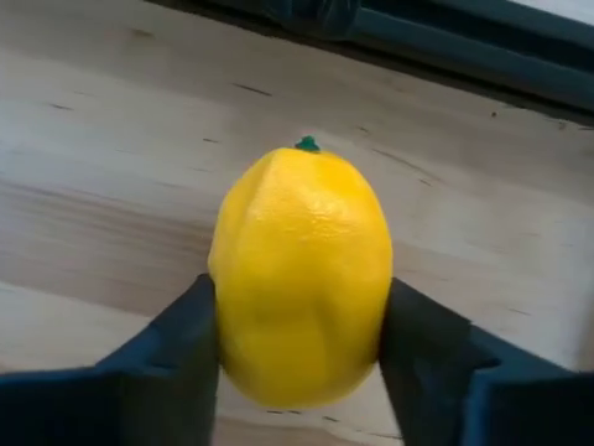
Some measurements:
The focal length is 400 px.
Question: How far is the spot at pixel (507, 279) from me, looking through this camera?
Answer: 14.4 centimeters

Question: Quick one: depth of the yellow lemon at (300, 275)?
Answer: 8.6 centimeters

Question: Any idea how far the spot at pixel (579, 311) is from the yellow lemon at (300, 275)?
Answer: 12.0 centimeters

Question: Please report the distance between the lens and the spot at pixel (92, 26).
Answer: 12.1 centimeters

